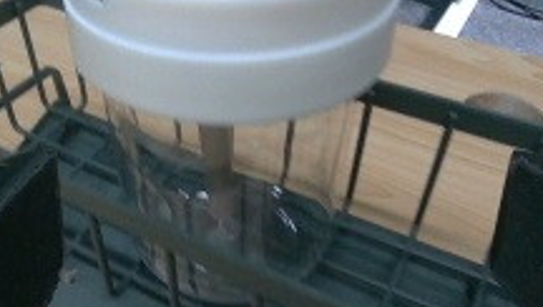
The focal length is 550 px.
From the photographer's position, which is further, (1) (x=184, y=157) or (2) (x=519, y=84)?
(2) (x=519, y=84)

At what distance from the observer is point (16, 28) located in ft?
1.336

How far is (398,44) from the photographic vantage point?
412 mm

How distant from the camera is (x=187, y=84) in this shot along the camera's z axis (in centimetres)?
11.0

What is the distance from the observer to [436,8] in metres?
1.733

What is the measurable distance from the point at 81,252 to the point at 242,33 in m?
0.159

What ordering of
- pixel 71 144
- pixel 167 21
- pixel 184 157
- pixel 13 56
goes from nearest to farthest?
pixel 167 21
pixel 184 157
pixel 71 144
pixel 13 56

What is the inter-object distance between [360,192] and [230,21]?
0.200 metres

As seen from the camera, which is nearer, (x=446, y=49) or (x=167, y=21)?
(x=167, y=21)

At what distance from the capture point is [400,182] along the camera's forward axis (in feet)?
0.981

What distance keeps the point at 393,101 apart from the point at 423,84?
19.6 cm

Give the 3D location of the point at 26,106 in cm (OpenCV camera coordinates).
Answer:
(-15.5, -2.9, 33.3)

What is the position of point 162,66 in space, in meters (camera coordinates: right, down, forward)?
(-0.022, -0.018, 0.109)

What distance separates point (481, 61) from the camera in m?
0.399

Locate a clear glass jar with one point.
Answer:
[232, 195]

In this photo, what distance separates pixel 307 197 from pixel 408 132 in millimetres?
202

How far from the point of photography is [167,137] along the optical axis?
125 mm

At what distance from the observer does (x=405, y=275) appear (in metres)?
0.213
